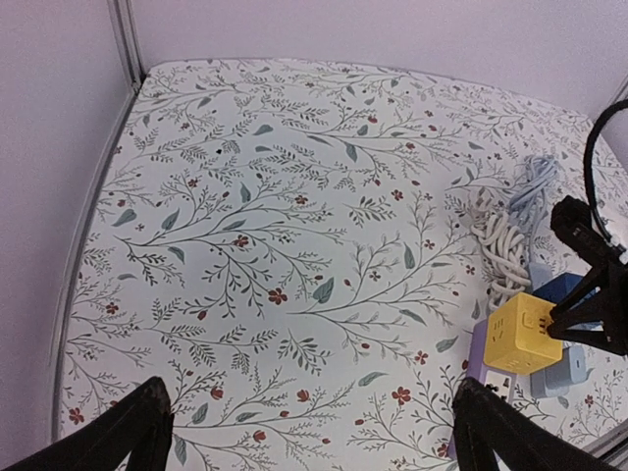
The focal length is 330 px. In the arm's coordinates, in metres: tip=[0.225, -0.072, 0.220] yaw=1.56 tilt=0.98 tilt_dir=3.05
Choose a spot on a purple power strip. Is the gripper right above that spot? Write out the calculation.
Purple power strip: at (497, 380)
Where the gripper would land: (282, 408)
Error right in the image ≈ 0.215 m
Error up in the image ≈ 0.013 m
Image right, in the arm's axes = (cos(yaw), sin(yaw)) = (cos(1.56), sin(1.56)) = (0.011, 1.000)
Image up, in the arm's axes = (-sin(yaw), cos(yaw)) = (-1.000, 0.011)
Move = error right × image right + error up × image up = 0.215 × (0.011, 1.000) + 0.013 × (-1.000, 0.011) = (-0.011, 0.215) m
Target = tip + move = (0.225, -0.072) + (-0.011, 0.215) = (0.214, 0.143) m
Length of the move = √((-0.011)² + 0.215²) = 0.215 m
Lined up (within 0.02 m)? 0.215 ≥ 0.02, so no
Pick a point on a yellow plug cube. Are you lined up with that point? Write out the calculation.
Yellow plug cube: at (520, 345)
Where the gripper would land: (282, 408)
Error right in the image ≈ 0.200 m
Error up in the image ≈ 0.036 m
Image right, in the arm's axes = (cos(yaw), sin(yaw)) = (cos(1.56), sin(1.56)) = (0.011, 1.000)
Image up, in the arm's axes = (-sin(yaw), cos(yaw)) = (-1.000, 0.011)
Move = error right × image right + error up × image up = 0.200 × (0.011, 1.000) + 0.036 × (-1.000, 0.011) = (-0.034, 0.200) m
Target = tip + move = (0.225, -0.072) + (-0.034, 0.200) = (0.191, 0.128) m
Length of the move = √((-0.034)² + 0.200²) = 0.203 m
Lined up (within 0.02 m)? 0.203 ≥ 0.02, so no
